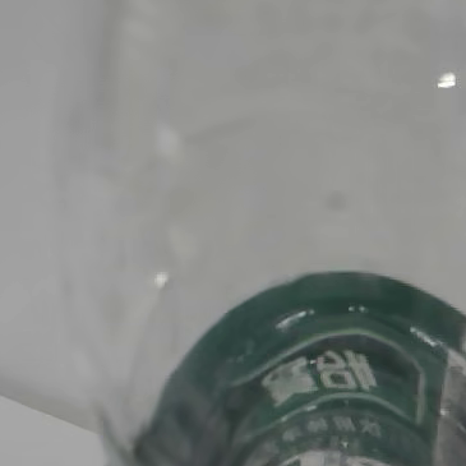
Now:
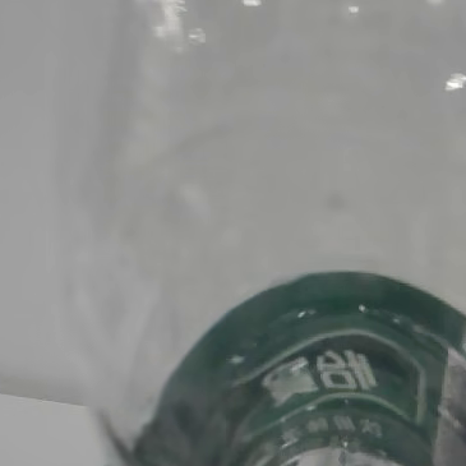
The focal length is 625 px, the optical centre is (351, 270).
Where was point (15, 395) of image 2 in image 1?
[67, 421]
